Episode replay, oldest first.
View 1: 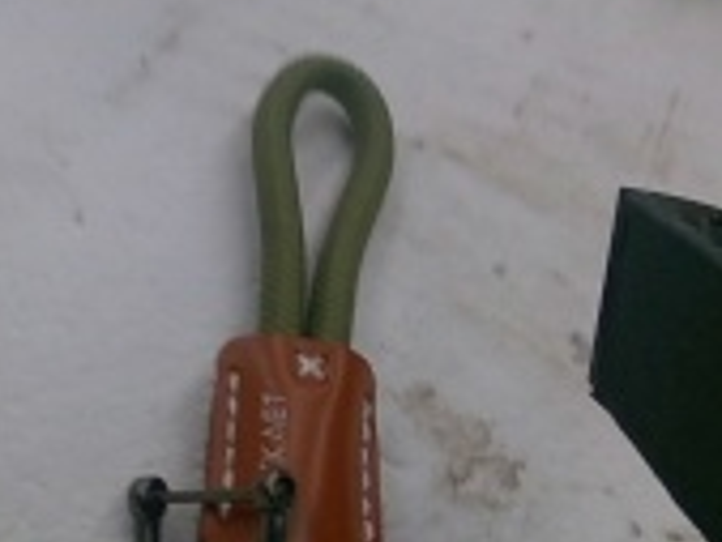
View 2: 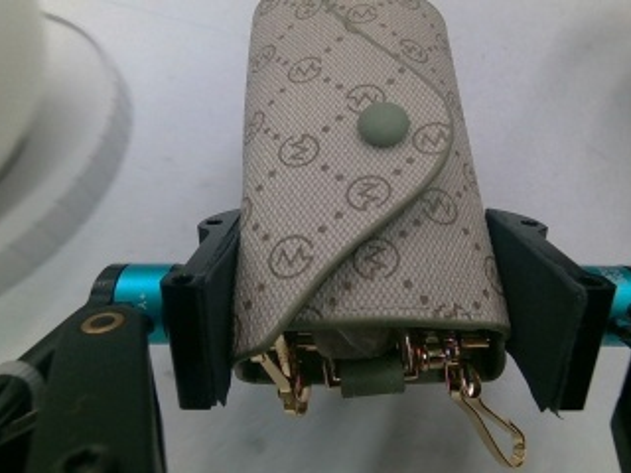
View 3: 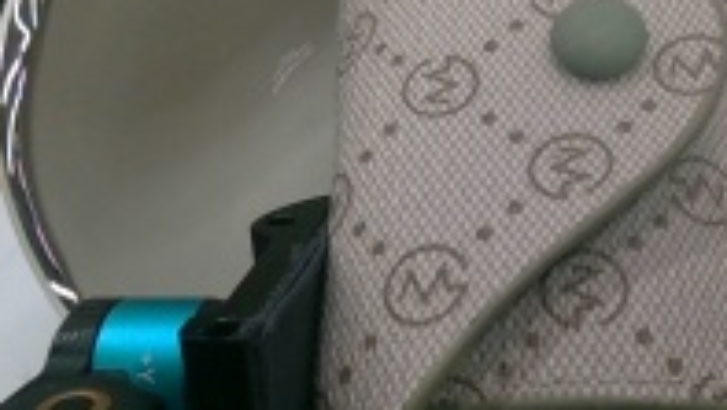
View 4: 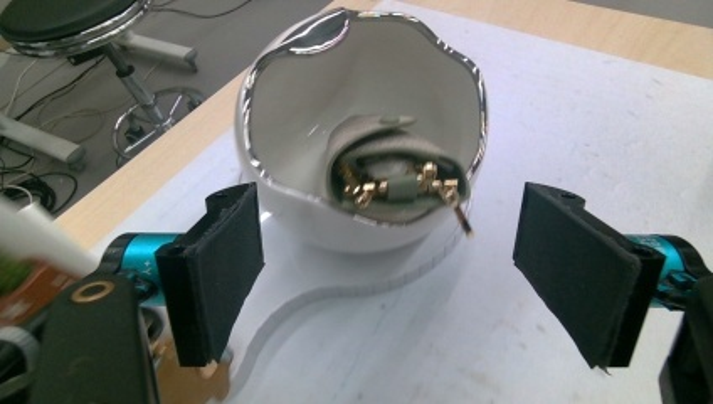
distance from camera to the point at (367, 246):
18.6 cm.
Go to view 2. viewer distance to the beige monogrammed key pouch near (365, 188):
7.3 cm.
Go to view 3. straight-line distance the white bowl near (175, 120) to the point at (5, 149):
2.6 cm.
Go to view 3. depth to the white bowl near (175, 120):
13.8 cm.
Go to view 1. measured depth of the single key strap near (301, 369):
13.1 cm.
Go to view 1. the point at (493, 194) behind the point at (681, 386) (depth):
8.2 cm.
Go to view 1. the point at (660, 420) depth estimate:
10.1 cm.
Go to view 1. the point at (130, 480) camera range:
12.9 cm.
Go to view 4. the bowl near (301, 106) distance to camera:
21.8 cm.
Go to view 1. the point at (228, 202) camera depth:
16.4 cm.
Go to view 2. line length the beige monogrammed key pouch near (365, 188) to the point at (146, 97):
15.6 cm.
